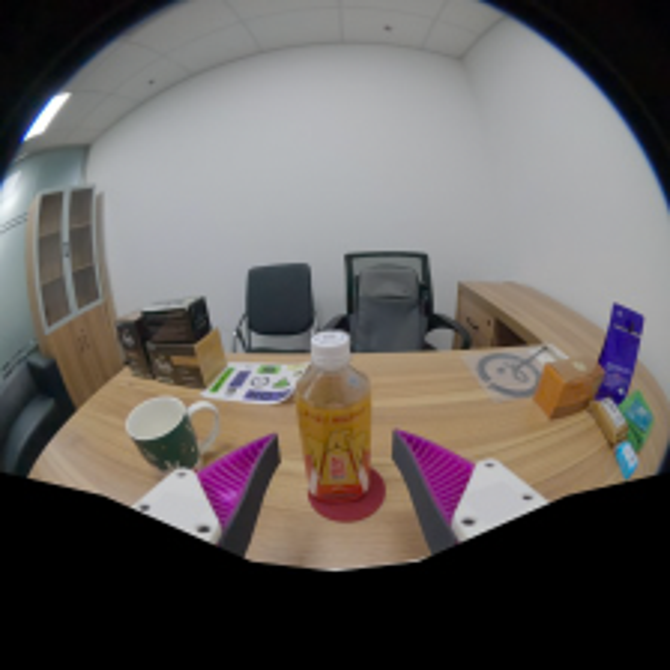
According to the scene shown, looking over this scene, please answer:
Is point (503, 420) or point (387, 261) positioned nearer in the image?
point (503, 420)

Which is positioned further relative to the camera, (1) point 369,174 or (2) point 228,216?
(2) point 228,216

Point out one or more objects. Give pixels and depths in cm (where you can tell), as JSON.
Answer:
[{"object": "wooden cabinet", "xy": [73, 285]}, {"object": "long wooden table", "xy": [450, 420], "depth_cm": 35.8}, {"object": "strip light", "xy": [49, 115]}, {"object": "plain white wall", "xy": [360, 166], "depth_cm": 133.7}]

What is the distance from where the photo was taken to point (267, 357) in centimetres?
58.1

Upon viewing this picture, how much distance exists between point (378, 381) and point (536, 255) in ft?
4.135

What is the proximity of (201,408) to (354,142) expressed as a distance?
5.338 ft

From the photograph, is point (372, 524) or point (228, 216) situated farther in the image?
point (228, 216)

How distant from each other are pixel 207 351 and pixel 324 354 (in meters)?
0.377

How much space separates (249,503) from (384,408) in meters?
0.343

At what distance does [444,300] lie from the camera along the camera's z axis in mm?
1619

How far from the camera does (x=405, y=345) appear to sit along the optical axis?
108.5 centimetres

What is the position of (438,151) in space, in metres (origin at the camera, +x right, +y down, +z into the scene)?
(0.649, -1.167, 1.265)

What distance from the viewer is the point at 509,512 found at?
5.1 cm

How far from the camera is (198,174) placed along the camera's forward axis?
133.7 cm

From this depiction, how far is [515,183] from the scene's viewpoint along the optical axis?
1069 mm

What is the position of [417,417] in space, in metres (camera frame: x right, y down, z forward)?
(0.124, 0.129, 0.376)

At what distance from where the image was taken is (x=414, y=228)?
146.9cm

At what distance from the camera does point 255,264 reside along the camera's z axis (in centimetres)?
157.5
